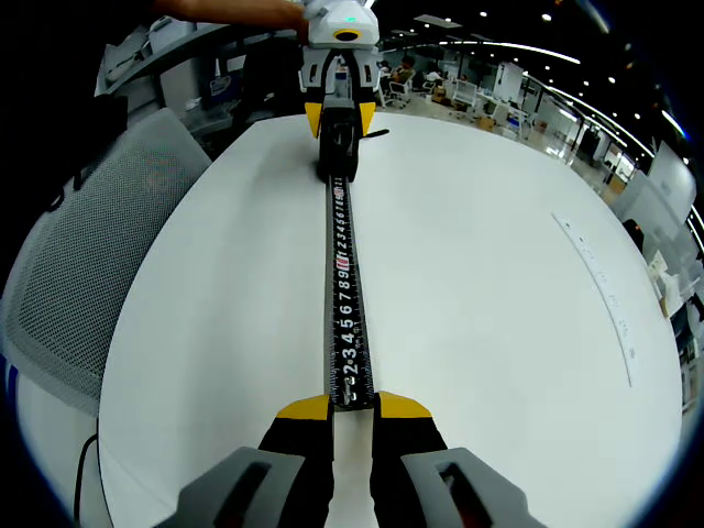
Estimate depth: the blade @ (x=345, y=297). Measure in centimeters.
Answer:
Approximately 15.8 centimeters
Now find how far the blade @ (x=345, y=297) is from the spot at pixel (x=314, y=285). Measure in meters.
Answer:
Approximately 0.033 meters
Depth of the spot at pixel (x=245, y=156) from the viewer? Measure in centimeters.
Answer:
Approximately 33.0 centimeters
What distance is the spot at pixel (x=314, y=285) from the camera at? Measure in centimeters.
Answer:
Approximately 17.7 centimeters
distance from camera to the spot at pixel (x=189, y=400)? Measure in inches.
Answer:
Approximately 4.6 inches
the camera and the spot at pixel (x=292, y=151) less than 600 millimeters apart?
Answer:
Yes
